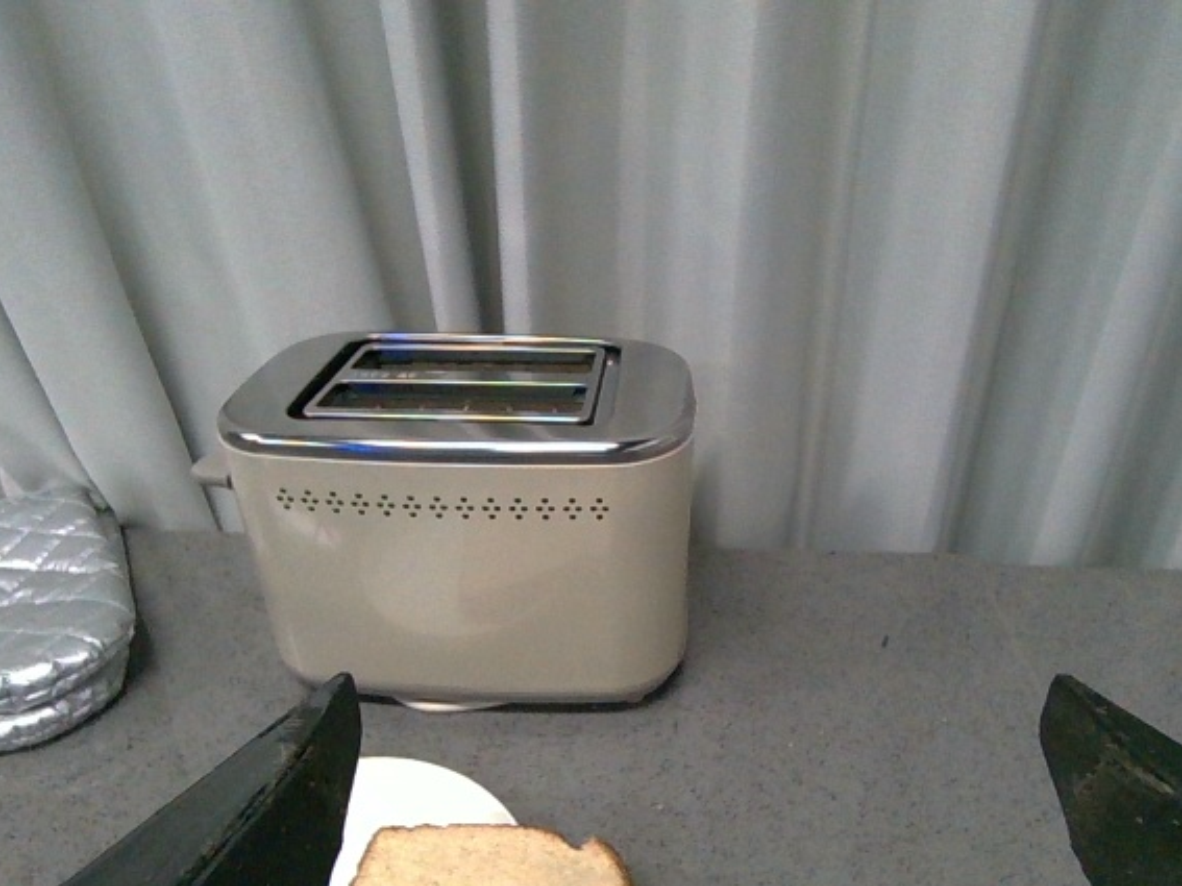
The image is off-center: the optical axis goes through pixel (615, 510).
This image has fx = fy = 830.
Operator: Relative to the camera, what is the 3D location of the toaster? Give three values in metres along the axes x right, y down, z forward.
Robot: (-0.075, -0.004, 0.411)
